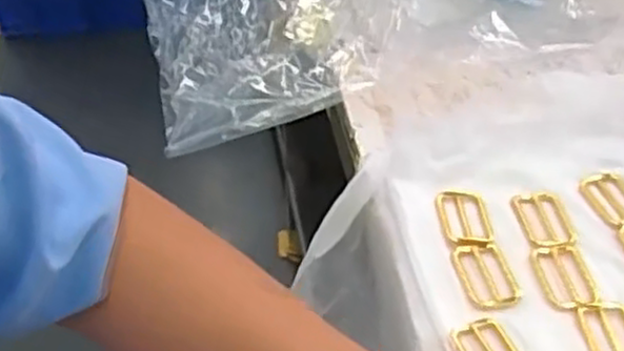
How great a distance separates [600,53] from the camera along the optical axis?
0.578 meters

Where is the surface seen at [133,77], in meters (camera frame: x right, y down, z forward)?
(-0.454, -0.250, 1.957)

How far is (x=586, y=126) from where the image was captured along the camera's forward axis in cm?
53.0

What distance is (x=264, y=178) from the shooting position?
139.3 centimetres

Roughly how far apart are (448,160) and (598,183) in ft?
0.336

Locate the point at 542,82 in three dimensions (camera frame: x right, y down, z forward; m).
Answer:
(0.163, -0.066, 0.545)

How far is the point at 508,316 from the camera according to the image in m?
0.436

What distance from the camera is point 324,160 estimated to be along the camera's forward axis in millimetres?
1298

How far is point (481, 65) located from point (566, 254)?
0.177 m

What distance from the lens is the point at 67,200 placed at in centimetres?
35.6

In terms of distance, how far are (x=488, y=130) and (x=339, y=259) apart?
135 millimetres

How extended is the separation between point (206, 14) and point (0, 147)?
1.261ft

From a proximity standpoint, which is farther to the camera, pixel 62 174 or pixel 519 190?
pixel 519 190

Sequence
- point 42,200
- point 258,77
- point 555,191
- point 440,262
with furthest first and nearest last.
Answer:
1. point 258,77
2. point 555,191
3. point 440,262
4. point 42,200

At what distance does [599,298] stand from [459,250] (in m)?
0.084

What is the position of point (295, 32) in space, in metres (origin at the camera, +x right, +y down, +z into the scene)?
(-0.014, -0.122, 0.654)

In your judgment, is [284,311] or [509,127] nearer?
[284,311]

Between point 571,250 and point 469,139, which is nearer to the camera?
point 571,250

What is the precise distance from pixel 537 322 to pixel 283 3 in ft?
1.137

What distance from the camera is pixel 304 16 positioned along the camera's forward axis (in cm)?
65.7

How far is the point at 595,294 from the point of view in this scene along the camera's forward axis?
0.452m

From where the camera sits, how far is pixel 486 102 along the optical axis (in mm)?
562

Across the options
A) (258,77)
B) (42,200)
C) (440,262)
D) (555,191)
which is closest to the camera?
(42,200)
